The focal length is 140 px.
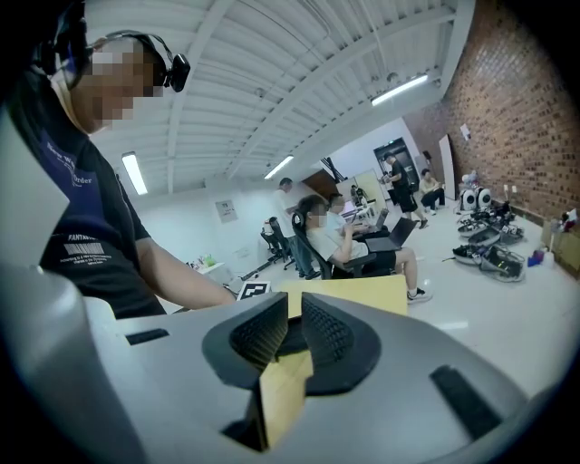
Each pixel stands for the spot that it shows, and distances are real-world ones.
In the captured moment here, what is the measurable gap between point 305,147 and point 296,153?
1.311ft

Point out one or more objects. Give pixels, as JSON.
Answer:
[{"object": "black head-worn rig", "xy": [169, 61]}]

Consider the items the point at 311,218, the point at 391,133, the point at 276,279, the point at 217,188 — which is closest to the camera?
the point at 311,218

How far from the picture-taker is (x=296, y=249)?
225.8 cm

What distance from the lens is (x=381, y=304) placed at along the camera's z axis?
0.329m

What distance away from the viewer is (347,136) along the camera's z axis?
3.201 m

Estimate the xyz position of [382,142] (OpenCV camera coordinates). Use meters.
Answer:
(5.092, -4.737, 6.085)

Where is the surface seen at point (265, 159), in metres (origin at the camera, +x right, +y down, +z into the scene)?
(-0.756, -1.983, 3.689)

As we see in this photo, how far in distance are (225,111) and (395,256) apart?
9.290 feet

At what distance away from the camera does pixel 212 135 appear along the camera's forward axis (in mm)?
1996

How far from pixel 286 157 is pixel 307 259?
2555 millimetres

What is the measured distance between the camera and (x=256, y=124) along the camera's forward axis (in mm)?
2199

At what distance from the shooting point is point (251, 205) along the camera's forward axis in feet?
13.635

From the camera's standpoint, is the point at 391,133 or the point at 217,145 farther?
the point at 391,133

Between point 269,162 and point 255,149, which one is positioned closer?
point 255,149

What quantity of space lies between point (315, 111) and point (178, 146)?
2753 millimetres

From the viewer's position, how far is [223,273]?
2.862 metres

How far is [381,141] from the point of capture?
609.8 cm
